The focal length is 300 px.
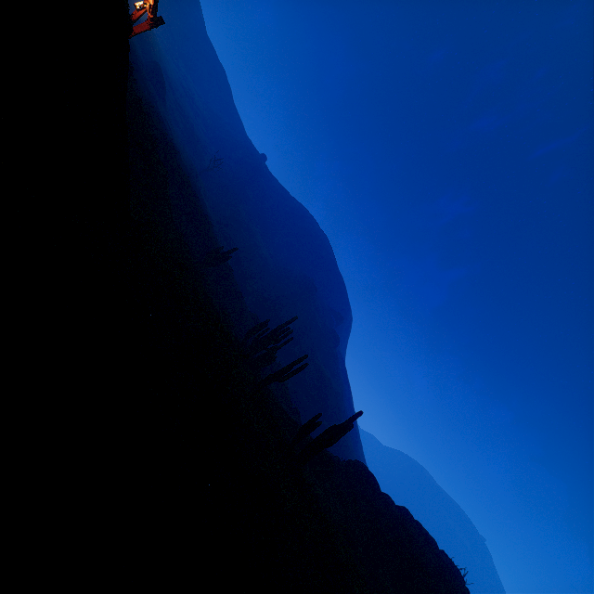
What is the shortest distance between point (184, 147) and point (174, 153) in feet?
113

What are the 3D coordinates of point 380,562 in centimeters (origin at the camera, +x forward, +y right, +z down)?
(1725, 488, 1544)

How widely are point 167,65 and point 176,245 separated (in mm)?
75590

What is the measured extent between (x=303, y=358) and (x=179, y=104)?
2923 inches

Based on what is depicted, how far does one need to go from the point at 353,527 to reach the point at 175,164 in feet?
116

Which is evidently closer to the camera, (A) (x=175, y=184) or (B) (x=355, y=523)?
(B) (x=355, y=523)

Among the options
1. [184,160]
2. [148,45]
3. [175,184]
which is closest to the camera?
[175,184]

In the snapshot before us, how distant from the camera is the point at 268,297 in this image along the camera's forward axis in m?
61.5

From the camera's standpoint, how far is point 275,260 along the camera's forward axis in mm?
78688

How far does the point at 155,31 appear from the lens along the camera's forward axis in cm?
7512

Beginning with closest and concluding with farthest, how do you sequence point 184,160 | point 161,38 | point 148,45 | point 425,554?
point 425,554 → point 184,160 → point 148,45 → point 161,38

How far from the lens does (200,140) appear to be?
242 ft

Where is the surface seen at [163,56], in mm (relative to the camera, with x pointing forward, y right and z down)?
(69812, -31307, -56614)

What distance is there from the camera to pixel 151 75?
4909 cm

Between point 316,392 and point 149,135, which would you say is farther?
point 316,392

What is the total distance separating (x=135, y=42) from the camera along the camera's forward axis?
47781mm

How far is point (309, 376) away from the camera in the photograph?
183 feet

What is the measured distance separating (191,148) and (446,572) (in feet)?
257

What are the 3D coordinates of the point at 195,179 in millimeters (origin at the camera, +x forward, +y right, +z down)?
(54500, -18649, -21545)

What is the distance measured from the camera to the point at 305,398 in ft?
170

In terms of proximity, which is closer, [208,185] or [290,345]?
[290,345]

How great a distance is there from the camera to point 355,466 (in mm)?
24516

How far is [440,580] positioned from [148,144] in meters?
31.9
